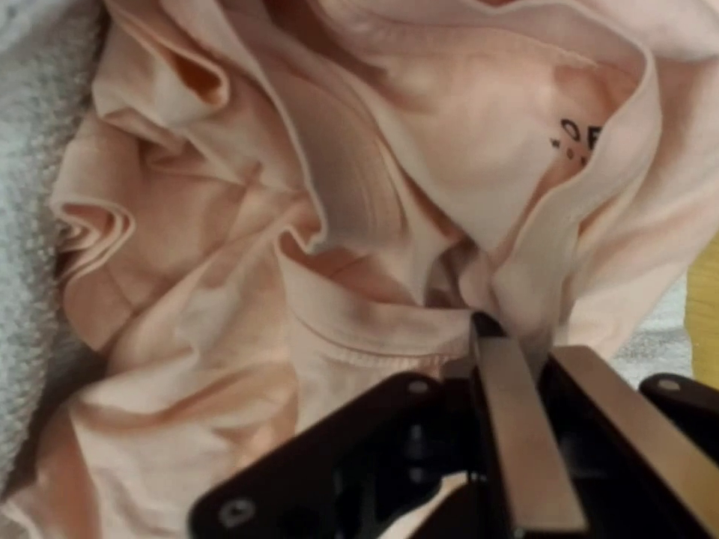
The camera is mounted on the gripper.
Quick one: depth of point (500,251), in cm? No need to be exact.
15 cm.
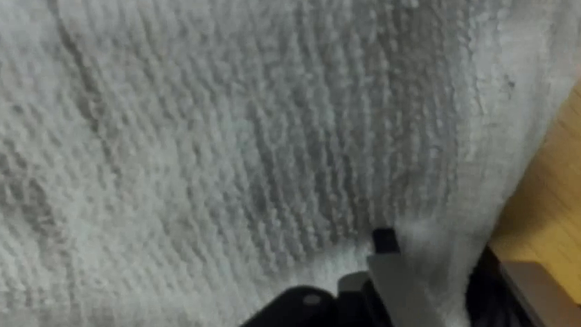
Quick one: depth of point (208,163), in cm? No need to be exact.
13 cm.
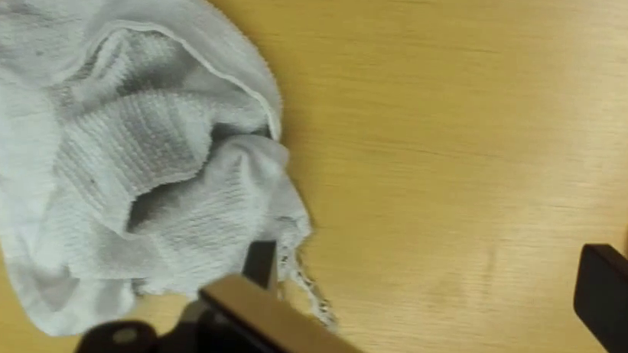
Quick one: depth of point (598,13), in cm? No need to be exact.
36 cm.
